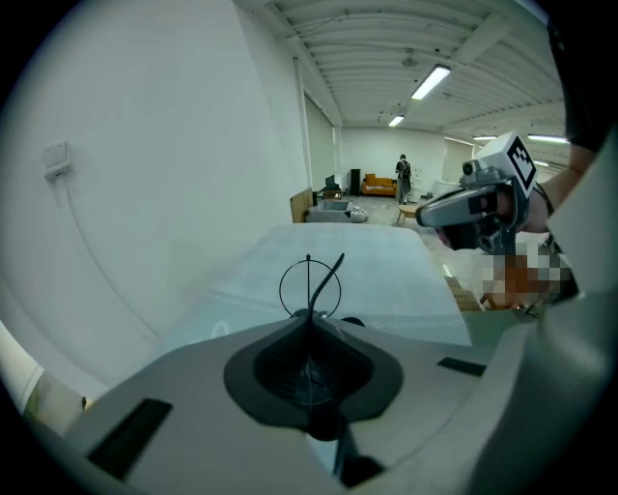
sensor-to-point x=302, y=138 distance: 1.470 metres.
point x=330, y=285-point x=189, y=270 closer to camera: Point x=330, y=285.
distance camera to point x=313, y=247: 0.468 metres.
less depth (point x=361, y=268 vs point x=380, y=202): Point x=361, y=268.
